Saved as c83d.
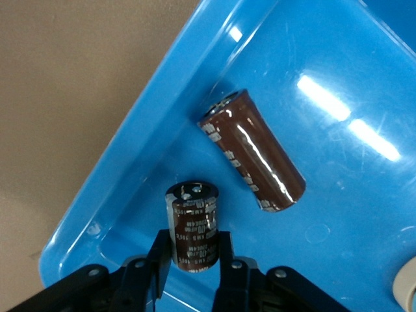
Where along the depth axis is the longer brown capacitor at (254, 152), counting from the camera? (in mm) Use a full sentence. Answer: Measured from the camera, the longer brown capacitor at (254, 152) is 120 mm away.
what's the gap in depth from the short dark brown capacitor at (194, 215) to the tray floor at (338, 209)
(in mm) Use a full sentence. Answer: Along the depth axis, the tray floor at (338, 209) lies beyond the short dark brown capacitor at (194, 215) by 27 mm.
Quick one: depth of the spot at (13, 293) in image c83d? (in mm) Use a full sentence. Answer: The z-distance from the camera to the spot at (13, 293) in image c83d is 195 mm.
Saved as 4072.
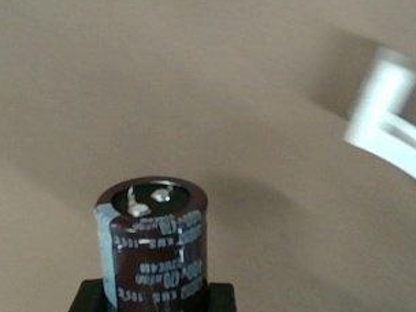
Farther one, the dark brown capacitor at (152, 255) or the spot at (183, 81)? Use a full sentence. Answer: Of the pair the dark brown capacitor at (152, 255) and the spot at (183, 81), the one farther out is the spot at (183, 81).
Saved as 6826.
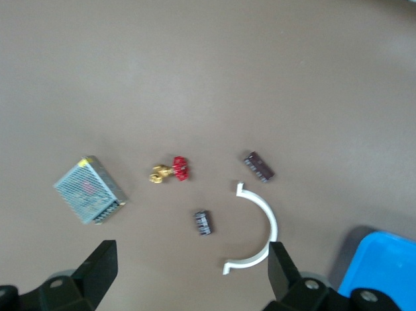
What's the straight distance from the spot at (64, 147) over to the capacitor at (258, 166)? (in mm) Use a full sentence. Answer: The spot at (64, 147) and the capacitor at (258, 166) are 434 mm apart.
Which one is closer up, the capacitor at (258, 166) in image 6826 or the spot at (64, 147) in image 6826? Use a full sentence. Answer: Of the capacitor at (258, 166) in image 6826 and the spot at (64, 147) in image 6826, the camera is closer to the capacitor at (258, 166) in image 6826.
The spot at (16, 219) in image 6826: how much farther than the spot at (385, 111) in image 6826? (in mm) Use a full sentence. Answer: The offset in depth of the spot at (16, 219) in image 6826 relative to the spot at (385, 111) in image 6826 is 134 mm.
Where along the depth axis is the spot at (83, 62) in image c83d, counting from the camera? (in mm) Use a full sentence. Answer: The spot at (83, 62) in image c83d appears at a camera distance of 135 mm.
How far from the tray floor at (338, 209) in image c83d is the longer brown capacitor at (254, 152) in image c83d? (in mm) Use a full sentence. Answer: The actual distance between the longer brown capacitor at (254, 152) in image c83d and the tray floor at (338, 209) in image c83d is close to 80 mm.
